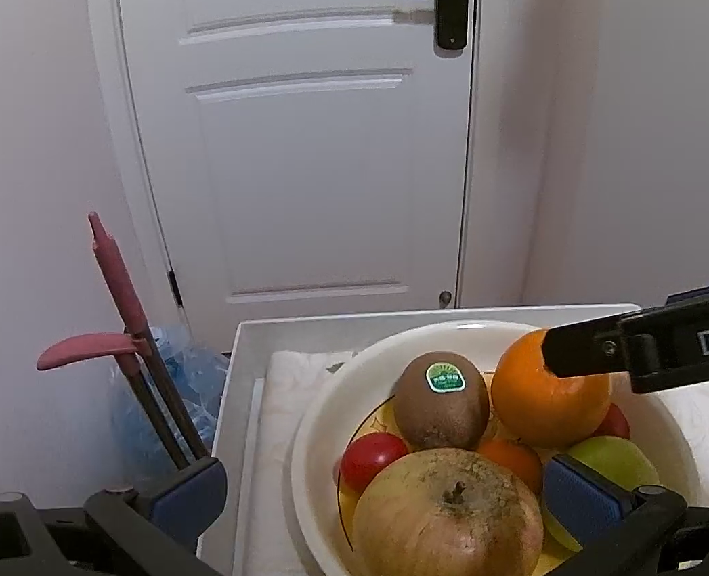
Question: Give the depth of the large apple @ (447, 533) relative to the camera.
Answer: Its depth is about 14.7 cm.

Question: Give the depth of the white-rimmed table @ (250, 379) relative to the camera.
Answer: Its depth is about 27.8 cm.

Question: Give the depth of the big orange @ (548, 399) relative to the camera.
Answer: Its depth is about 19.7 cm.

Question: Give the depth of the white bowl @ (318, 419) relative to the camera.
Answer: Its depth is about 23.6 cm.

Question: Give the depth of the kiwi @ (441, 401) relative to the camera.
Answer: Its depth is about 23.2 cm.

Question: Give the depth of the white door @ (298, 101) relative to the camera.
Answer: Its depth is about 102.9 cm.

